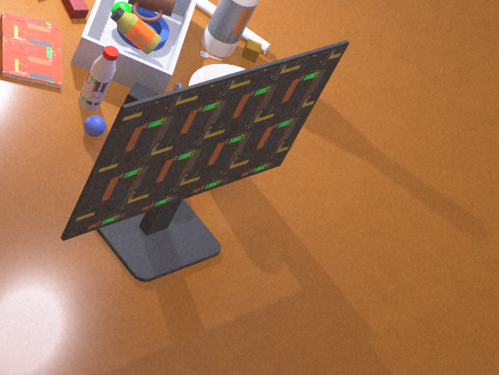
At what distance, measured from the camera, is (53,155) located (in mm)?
3470

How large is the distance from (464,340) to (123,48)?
93.9 cm

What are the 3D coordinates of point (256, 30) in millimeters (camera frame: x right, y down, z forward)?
(17, -351, 3987)

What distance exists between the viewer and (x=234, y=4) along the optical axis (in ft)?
12.385

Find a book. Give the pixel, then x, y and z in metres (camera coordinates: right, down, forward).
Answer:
(30,51), at (-0.445, -0.277, 3.635)

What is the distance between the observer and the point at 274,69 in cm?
319.3

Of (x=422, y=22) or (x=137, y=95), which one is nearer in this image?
(x=137, y=95)

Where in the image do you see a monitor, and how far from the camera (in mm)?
(193, 158), 3257 mm

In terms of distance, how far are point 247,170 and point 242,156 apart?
0.068 meters

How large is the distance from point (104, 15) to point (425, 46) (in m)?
0.814

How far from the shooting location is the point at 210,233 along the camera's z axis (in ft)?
11.394

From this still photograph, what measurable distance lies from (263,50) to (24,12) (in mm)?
542

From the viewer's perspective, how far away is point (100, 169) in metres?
3.058

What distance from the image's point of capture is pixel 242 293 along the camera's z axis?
341.0 centimetres

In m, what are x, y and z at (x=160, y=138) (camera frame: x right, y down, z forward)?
(-0.156, -0.085, 3.114)

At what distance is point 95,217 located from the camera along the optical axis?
318.4cm

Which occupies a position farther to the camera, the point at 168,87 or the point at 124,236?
the point at 168,87

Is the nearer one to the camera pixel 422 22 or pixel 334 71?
pixel 334 71

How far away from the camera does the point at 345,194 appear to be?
12.207 ft
